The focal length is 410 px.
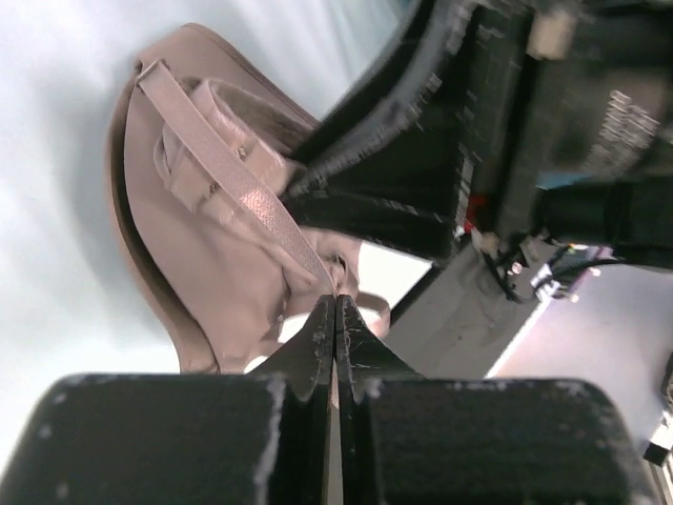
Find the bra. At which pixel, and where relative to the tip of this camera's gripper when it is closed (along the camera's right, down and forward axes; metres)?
(200, 241), offset (-0.060, -0.023, 0.033)

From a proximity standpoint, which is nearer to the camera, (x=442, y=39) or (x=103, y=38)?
(x=442, y=39)

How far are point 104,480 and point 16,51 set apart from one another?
0.22m

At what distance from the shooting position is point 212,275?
0.18m

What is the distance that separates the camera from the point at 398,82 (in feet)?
0.53

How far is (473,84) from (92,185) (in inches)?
7.20

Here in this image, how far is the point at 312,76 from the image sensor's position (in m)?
0.26

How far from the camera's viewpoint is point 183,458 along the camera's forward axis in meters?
0.03

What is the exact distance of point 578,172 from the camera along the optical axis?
12.9 centimetres

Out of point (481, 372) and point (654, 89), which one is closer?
point (654, 89)

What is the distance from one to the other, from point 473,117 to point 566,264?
36.7 cm

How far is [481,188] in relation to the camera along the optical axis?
132mm

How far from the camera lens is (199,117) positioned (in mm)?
147

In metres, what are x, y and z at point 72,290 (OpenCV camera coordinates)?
(-0.132, 0.019, 0.201)

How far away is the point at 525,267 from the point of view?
376 mm

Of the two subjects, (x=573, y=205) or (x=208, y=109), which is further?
(x=573, y=205)

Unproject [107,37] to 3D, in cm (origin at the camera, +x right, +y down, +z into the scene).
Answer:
(-11.2, -10.4, 19.7)

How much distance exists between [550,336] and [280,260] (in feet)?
1.17
